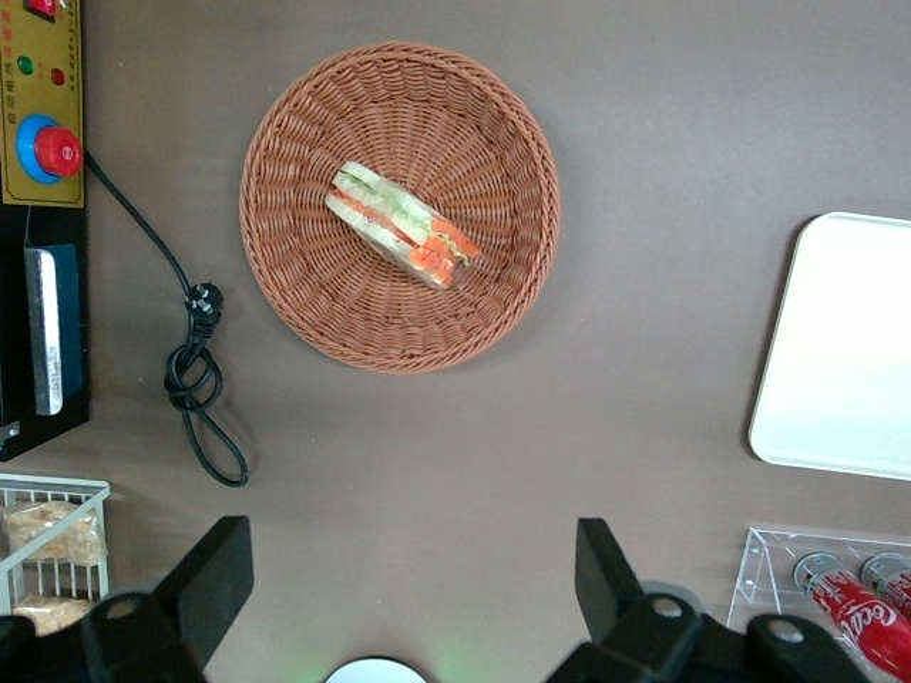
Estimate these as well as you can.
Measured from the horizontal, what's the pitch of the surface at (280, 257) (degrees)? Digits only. 58
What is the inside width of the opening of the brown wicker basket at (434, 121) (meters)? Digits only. 0.274
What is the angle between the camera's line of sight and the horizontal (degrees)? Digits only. 78
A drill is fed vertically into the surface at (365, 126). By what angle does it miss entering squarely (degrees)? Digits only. 3
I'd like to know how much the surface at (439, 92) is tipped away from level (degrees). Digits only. 59
